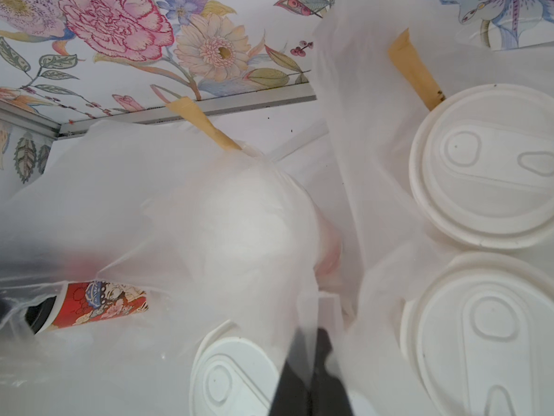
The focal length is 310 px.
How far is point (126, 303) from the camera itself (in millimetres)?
422

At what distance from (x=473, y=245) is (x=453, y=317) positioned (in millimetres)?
39

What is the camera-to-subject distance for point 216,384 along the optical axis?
0.195 meters

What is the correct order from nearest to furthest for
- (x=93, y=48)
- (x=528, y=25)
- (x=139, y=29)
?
(x=528, y=25)
(x=139, y=29)
(x=93, y=48)

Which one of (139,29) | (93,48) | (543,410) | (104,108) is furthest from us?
(104,108)

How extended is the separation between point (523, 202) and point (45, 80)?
0.725m

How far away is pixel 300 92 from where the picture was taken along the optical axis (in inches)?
17.57

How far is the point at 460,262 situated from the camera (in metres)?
0.159

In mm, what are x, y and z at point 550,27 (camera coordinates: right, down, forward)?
(302, -184, 297)

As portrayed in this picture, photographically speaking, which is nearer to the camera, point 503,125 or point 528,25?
point 503,125

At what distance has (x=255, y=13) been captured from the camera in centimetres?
36.0

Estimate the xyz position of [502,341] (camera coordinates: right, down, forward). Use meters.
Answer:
(0.104, 0.057, 0.141)

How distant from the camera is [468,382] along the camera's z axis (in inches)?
5.73

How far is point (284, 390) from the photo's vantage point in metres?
0.075

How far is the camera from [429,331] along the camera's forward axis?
15.6 cm

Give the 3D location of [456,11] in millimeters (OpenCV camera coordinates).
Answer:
(199, -202, 307)

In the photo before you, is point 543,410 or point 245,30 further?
point 245,30

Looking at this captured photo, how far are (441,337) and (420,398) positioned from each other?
2.9 centimetres

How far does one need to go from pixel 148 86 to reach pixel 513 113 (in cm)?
55.1

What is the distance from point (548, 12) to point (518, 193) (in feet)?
0.956

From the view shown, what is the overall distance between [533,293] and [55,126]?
91.7cm

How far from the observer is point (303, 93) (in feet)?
1.449

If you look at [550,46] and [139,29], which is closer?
[550,46]
